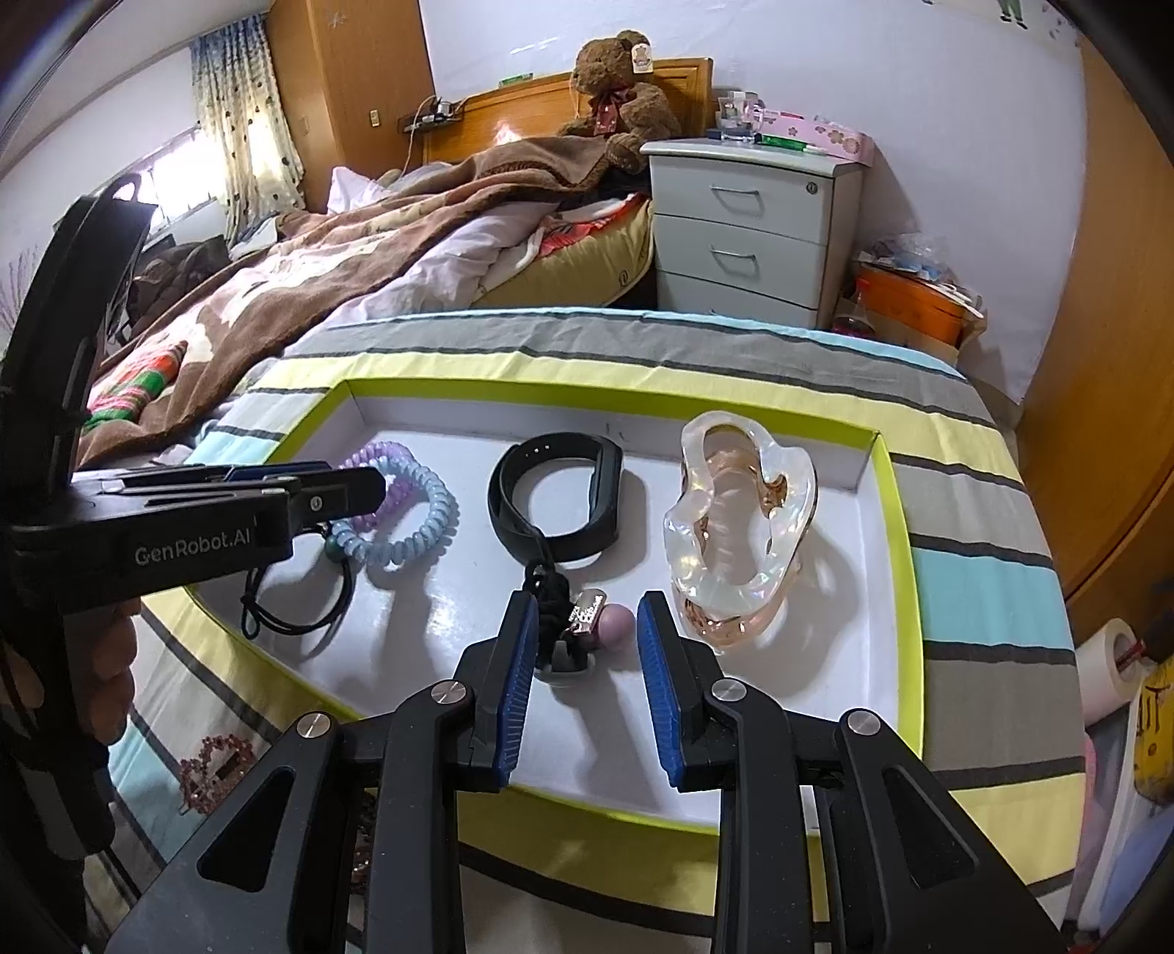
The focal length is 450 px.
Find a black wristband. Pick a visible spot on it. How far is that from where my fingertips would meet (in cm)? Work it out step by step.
Where the fingertips would meet: pixel (587, 617), depth ≈ 12.9 cm
Black wristband: pixel (515, 531), depth ≈ 16.3 cm
Forward = object depth - fingertip depth = 16.3 - 12.9 = 3.4 cm
Right of the fingertips ≈ -2.6 cm
Down from the fingertips ≈ -2.2 cm
Straight-line distance = sqrt(forward^2 + right^2 + down^2) = sqrt(3.4^2 + (-2.6)^2 + (-2.2)^2) = 4.8 cm
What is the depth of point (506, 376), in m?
0.265
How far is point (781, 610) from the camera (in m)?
0.147
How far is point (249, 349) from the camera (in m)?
0.502
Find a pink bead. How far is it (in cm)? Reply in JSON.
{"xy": [617, 624], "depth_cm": 13.6}
